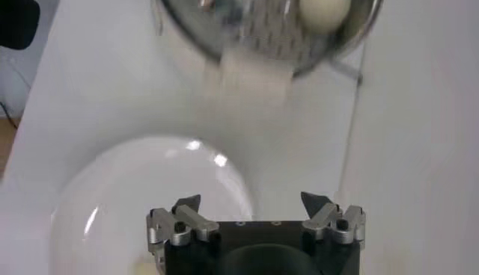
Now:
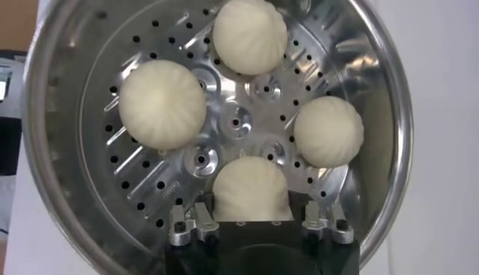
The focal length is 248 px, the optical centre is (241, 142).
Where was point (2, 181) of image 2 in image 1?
[0, 55]
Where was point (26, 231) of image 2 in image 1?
[61, 40]
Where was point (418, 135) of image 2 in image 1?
[385, 72]
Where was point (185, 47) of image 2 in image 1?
out of view
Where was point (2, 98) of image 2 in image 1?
out of view
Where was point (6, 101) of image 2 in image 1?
out of view
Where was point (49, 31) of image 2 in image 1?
out of view
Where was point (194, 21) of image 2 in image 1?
out of view
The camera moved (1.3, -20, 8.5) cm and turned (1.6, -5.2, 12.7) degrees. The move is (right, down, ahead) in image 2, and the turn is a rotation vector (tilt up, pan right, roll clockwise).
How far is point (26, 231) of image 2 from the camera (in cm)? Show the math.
Match in image 1: (61, 40)
Lens distortion: small
With the camera's turn undone = (61, 40) rotated by (-1.6, 5.2, -12.7) degrees = (79, 90)
Disparity in y = 90 - 231 = -141 px
Pixels from centre = 90 - 142 = -52 px
Depth = (focal length * move down - pixels from centre * move ahead) / disparity = (248 * (-20) - (-52) * 8.5) / (-141) = (-4960 - (-442)) / (-141) = -4518 / (-141) = 32.0 cm
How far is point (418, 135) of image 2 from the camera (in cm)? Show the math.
Match in image 1: (385, 72)
Lens distortion: small
With the camera's turn undone = (385, 72) rotated by (-1.6, 5.2, -12.7) degrees = (396, 42)
Disparity in y = 42 - 135 = -93 px
Pixels from centre = 42 - 142 = -100 px
Depth = (focal length * move down - pixels from centre * move ahead) / disparity = (248 * (-20) - (-100) * 8.5) / (-93) = (-4960 - (-850)) / (-93) = -4110 / (-93) = 44.2 cm
